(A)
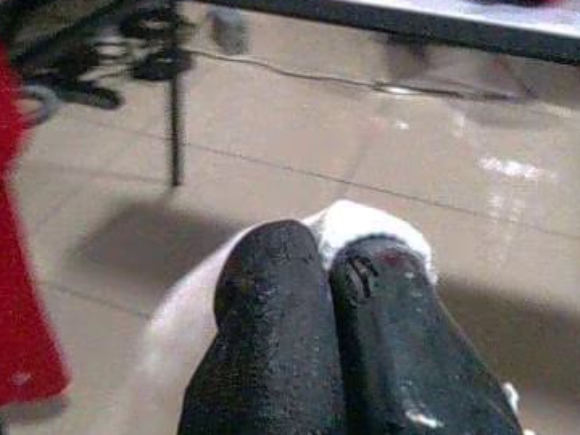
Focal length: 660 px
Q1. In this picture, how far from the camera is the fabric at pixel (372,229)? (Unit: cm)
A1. Looks like 9.3 cm.

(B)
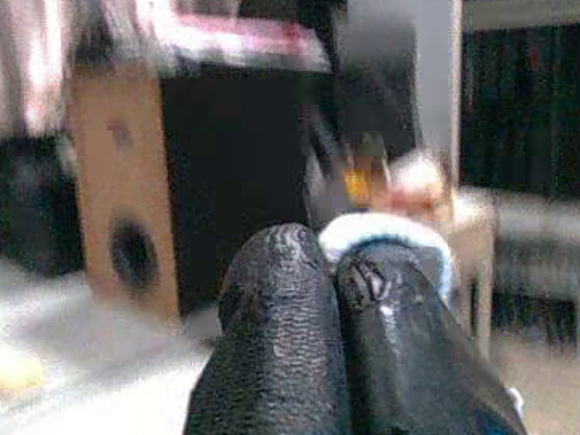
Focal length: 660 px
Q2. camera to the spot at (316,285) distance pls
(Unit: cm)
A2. I'd estimate 8.0 cm.

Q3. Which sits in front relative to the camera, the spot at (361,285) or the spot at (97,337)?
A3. The closer one is the spot at (361,285).

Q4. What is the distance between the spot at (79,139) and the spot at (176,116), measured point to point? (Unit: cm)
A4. It comes to 19.0 cm.

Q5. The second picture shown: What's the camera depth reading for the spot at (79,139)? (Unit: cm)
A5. Around 93.1 cm.

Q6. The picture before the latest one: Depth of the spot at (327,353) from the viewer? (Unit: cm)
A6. Close to 6.7 cm.

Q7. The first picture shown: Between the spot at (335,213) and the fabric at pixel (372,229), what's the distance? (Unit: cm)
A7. 0.9 cm or so.

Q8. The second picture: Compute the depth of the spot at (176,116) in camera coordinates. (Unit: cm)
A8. Estimated at 82.5 cm.

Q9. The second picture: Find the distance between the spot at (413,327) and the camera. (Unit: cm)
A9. Roughly 7.2 cm.

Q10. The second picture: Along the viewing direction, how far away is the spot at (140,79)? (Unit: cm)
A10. I'd say 81.7 cm.

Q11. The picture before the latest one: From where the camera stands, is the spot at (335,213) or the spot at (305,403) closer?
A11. Going with the spot at (305,403).

